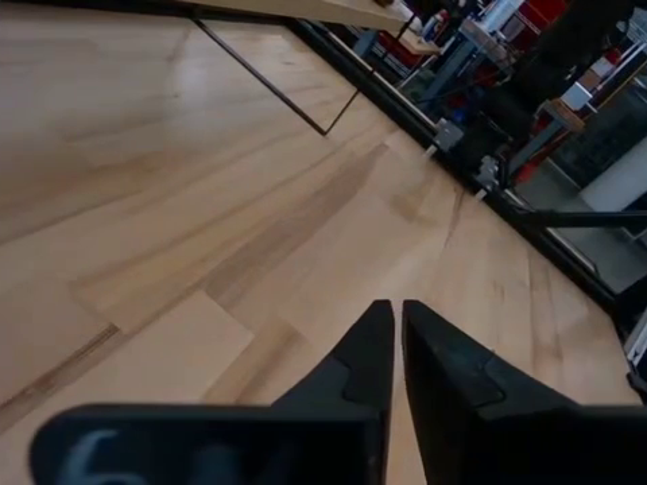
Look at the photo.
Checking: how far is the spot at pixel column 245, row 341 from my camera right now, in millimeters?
245 millimeters.
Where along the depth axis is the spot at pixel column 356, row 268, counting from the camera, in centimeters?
35.4 centimeters.
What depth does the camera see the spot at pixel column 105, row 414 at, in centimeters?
3.7 centimeters.
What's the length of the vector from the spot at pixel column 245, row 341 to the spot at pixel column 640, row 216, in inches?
25.5 inches.
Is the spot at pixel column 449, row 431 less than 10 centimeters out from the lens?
Yes.
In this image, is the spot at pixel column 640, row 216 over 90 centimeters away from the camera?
No.
